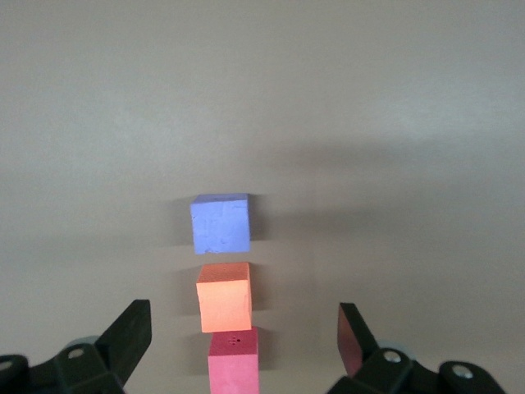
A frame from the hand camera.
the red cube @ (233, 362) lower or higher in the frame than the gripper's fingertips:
Lower.
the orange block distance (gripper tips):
0.211 meters.
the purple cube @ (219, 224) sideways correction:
0.041 meters to the left.
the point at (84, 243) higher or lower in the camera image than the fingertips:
Higher.
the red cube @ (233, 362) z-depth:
0.384 meters.
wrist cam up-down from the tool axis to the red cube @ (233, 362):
0.153 meters down.
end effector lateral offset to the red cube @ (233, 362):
0.029 meters to the left.
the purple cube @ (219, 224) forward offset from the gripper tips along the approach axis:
0.193 meters.
